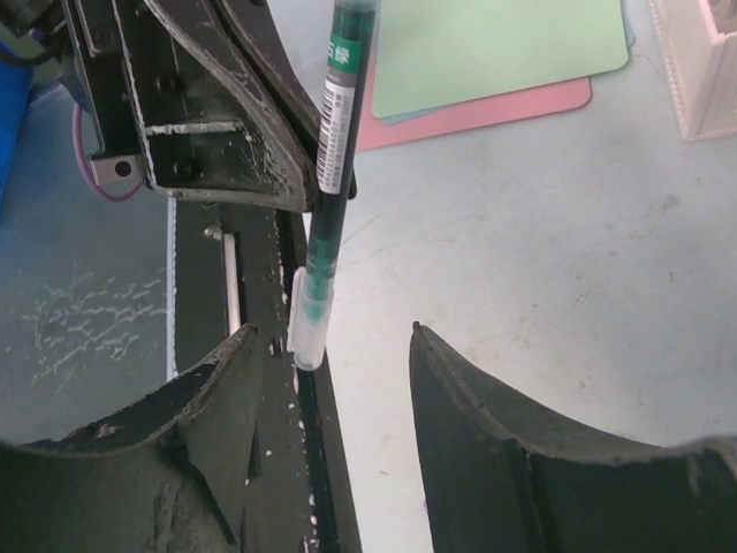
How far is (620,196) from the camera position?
0.362 metres

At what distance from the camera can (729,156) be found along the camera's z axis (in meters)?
0.346

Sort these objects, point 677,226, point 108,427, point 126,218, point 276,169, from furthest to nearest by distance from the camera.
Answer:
point 126,218
point 677,226
point 276,169
point 108,427

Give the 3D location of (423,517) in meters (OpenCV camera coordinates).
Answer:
(0.035, 0.156, 0.321)

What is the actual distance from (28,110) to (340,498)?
2.619 ft

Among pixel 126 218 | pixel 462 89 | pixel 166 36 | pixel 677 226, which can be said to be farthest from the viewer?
pixel 126 218

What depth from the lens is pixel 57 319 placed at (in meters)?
0.528

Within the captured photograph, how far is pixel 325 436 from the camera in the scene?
0.368 metres

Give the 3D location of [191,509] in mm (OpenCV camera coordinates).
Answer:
(-27, 35, 74)

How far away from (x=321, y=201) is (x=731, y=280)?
29.6 cm

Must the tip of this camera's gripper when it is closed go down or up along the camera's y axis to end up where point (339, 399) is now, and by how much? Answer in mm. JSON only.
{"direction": "down", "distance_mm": 76}

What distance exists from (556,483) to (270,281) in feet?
1.340

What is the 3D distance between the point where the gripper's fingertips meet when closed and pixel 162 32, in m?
0.119

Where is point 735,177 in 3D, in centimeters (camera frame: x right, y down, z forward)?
(24.2, -6.5, 33.9)

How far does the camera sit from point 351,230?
43.6 centimetres

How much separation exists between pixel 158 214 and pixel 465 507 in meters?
0.527

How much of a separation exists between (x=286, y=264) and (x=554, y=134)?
24.9cm

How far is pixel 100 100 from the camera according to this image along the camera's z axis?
17.5 centimetres

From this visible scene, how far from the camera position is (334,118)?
0.119 m

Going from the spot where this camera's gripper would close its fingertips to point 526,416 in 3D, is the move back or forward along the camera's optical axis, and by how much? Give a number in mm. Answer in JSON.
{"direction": "back", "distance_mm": 68}

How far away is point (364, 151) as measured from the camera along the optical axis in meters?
0.469

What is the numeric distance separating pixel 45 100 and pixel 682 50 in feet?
2.773

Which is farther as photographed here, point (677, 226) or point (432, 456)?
point (677, 226)

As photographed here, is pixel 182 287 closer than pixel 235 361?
No

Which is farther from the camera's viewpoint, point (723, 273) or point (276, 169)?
point (723, 273)

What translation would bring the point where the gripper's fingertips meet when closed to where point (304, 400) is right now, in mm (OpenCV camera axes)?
(-40, 79, 235)

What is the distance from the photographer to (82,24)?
0.541 feet
